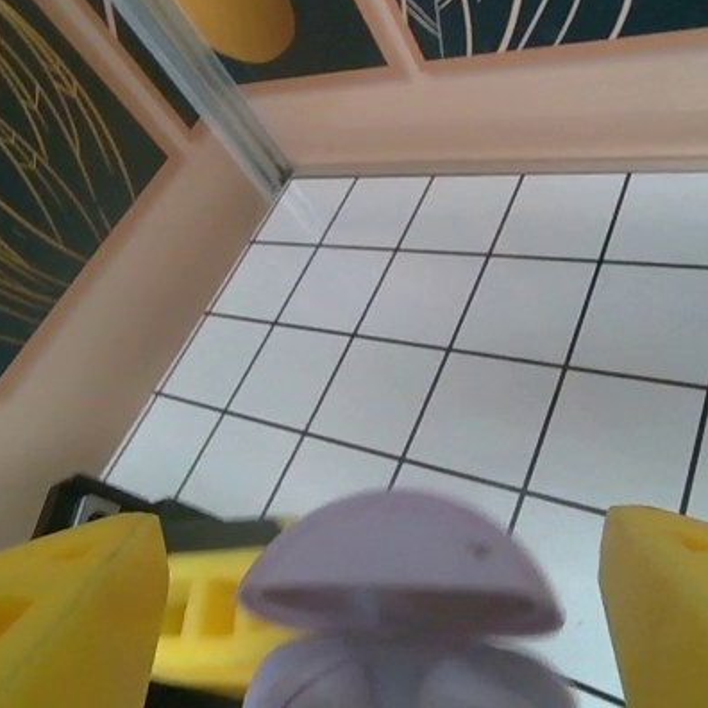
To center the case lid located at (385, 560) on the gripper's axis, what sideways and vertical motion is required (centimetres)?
Centering the claw on the case lid located at (385, 560) means moving it 0.1 cm right and 0.4 cm down.
